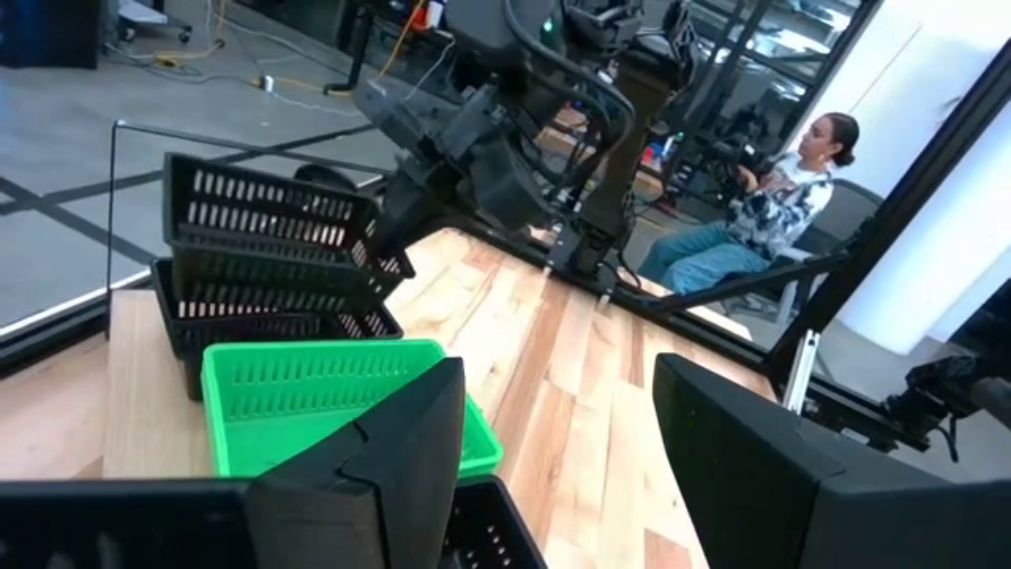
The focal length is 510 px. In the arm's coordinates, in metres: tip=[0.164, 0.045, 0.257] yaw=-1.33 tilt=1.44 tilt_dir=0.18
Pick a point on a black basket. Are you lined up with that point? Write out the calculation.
Black basket: pixel (269, 231)
Where the gripper would land if lowered vertically: below the image
Error right in the image ≈ -0.156 m
Error up in the image ≈ 0.304 m
Image right, in the arm's axes = (cos(yaw), sin(yaw)) = (cos(-1.33), sin(-1.33)) = (0.238, -0.971)
Image up, in the arm's axes = (-sin(yaw), cos(yaw)) = (0.971, 0.238)
Move = error right × image right + error up × image up = -0.156 × (0.238, -0.971) + 0.304 × (0.971, 0.238) = (0.258, 0.224) m
Target = tip + move = (0.164, 0.045) + (0.258, 0.224) = (0.422, 0.269) m
Length of the move = √(0.258² + 0.224²) = 0.342 m
Lined up (within 0.02 m)? 0.342 ≥ 0.02, so no
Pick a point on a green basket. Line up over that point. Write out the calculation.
Green basket: pixel (286, 388)
Where the gripper would land if lowered vertically: below the image
Error right in the image ≈ -0.085 m
Error up in the image ≈ 0.174 m
Image right, in the arm's axes = (cos(yaw), sin(yaw)) = (cos(-1.33), sin(-1.33)) = (0.238, -0.971)
Image up, in the arm's axes = (-sin(yaw), cos(yaw)) = (0.971, 0.238)
Move = error right × image right + error up × image up = -0.085 × (0.238, -0.971) + 0.174 × (0.971, 0.238) = (0.149, 0.124) m
Target = tip + move = (0.164, 0.045) + (0.149, 0.124) = (0.313, 0.169) m
Length of the move = √(0.149² + 0.124²) = 0.194 m
Lined up already (within 0.02 m)? 0.194 ≥ 0.02, so no
